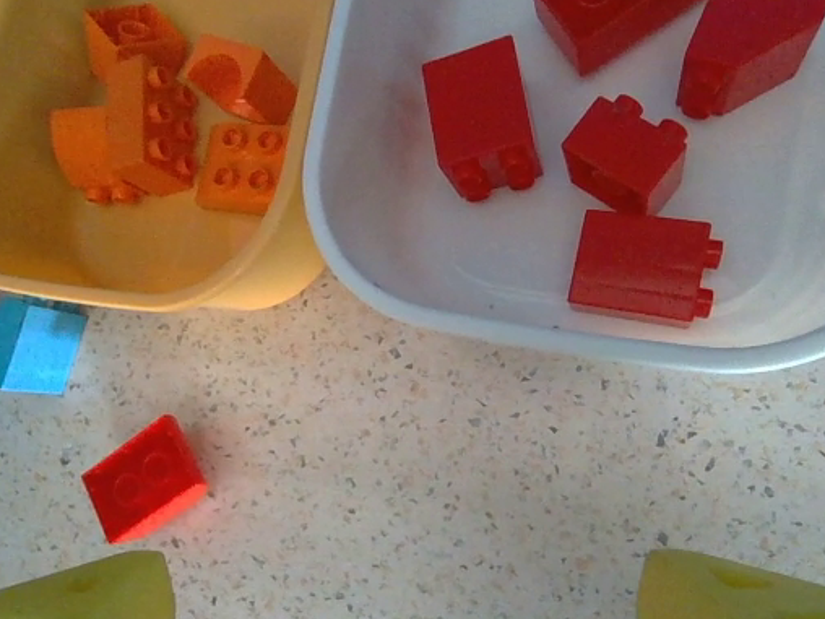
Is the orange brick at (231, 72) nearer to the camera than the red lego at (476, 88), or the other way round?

The red lego, I think.

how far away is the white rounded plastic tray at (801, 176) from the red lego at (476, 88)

Around 10.7 cm, point to point.

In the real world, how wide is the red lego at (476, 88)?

Best guess: 3.1 cm.

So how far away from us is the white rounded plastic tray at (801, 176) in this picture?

It's roughly 20.1 cm from the lens.

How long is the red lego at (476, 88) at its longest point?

It's 4.6 cm long.

